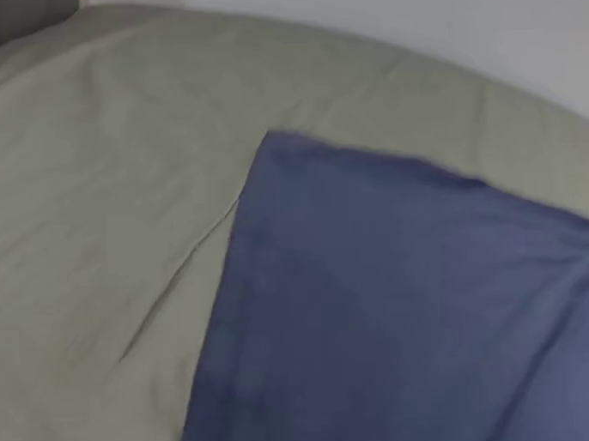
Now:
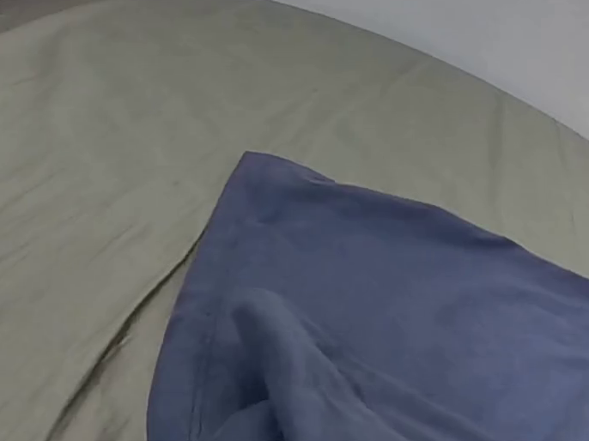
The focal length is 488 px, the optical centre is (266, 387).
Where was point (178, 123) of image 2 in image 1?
[205, 122]
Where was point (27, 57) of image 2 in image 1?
[67, 80]
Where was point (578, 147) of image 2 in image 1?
[562, 117]
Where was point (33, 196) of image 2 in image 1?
[101, 180]
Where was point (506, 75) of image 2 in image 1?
[489, 61]
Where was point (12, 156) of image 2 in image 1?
[76, 154]
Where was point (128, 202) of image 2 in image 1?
[177, 180]
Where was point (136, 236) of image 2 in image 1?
[188, 202]
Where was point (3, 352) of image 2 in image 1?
[98, 280]
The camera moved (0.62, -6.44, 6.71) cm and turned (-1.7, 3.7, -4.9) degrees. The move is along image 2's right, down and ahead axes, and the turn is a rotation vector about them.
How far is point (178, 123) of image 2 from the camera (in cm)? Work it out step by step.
Match in image 1: (205, 122)
Lens distortion: too large to triangulate
Estimated depth ≈ 34.0 cm
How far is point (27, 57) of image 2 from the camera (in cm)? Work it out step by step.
Match in image 1: (67, 80)
Lens distortion: too large to triangulate
Estimated depth ≈ 37.3 cm
